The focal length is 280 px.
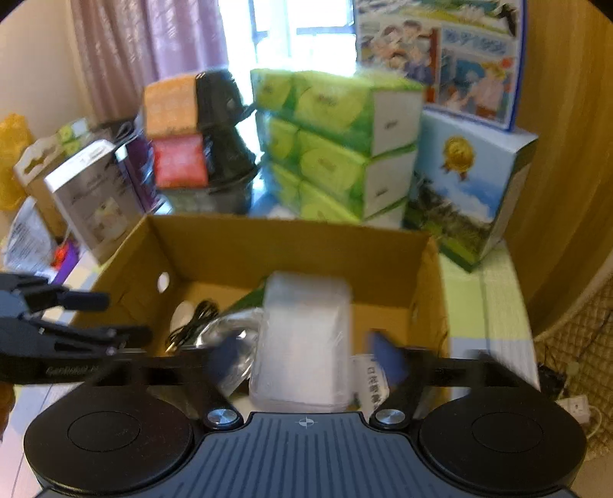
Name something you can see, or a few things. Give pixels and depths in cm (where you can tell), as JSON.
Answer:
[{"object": "box", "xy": [283, 248], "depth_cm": 31.4}, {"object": "clear tray", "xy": [304, 341]}]

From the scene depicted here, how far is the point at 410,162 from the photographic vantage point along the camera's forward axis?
1.087 feet

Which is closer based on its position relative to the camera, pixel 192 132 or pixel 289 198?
pixel 192 132

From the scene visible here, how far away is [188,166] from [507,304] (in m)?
0.526

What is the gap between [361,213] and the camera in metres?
0.336

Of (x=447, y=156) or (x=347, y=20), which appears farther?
(x=347, y=20)

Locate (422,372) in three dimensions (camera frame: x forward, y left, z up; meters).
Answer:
(0.078, -0.035, -0.033)

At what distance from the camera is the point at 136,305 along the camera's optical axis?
1.013ft

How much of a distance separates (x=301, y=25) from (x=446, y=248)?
54.16 inches

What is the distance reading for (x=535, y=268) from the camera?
1.831 feet

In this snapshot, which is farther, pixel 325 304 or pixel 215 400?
pixel 325 304

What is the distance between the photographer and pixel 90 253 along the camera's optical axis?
1.371 feet

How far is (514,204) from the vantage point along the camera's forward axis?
0.345m

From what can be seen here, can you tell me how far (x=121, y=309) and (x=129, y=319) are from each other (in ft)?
0.068

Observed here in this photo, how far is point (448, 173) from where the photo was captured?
1.087 feet

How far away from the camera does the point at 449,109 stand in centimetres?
30.1

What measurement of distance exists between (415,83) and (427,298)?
0.755ft

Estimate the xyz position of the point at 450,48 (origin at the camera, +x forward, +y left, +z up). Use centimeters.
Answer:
(24.0, -17.5, 26.3)
